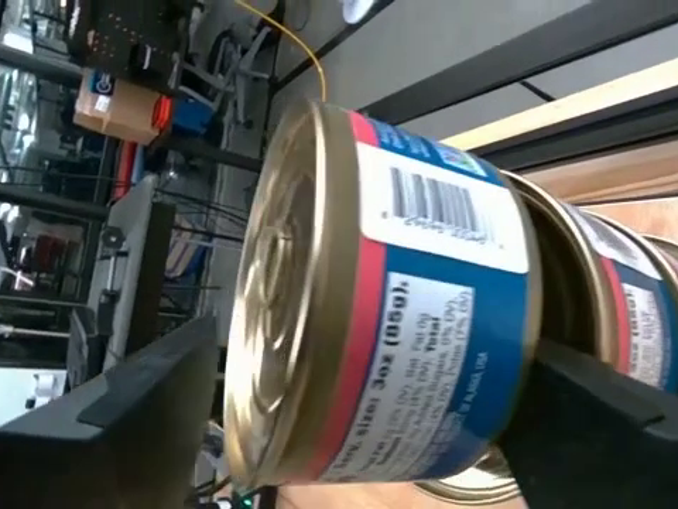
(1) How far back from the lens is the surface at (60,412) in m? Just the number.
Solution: 0.059
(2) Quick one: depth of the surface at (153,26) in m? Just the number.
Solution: 1.727
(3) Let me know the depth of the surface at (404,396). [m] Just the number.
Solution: 0.079
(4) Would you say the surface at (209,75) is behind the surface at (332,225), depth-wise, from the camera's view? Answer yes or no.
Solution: yes
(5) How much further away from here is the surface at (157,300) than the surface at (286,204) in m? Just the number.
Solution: 0.650
